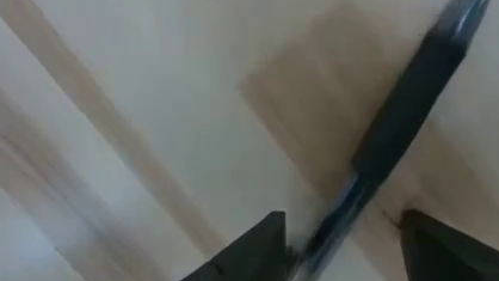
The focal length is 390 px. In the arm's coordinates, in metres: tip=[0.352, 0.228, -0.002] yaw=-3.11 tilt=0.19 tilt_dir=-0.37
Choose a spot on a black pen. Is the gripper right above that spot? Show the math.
Black pen: pixel (402, 136)
Where the gripper would land: (346, 216)
Gap right in the image ≈ 0.015 m
Gap up in the image ≈ 0.026 m
Image right, in the arm's axes = (cos(yaw), sin(yaw)) = (cos(-3.11), sin(-3.11)) = (-1.000, -0.032)
Image up, in the arm's axes = (-sin(yaw), cos(yaw)) = (0.032, -1.000)
Move = gap right × image right + gap up × image up = 0.015 × (-1.000, -0.032) + 0.026 × (0.032, -1.000) = (-0.014, -0.026) m
Goal = tip + move = (0.352, 0.228) + (-0.014, -0.026) = (0.338, 0.202) m
Length of the move = √((-0.014)² + (-0.026)²) = 0.030 m
Lined up (within 0.02 m)? 0.030 ≥ 0.02, so no
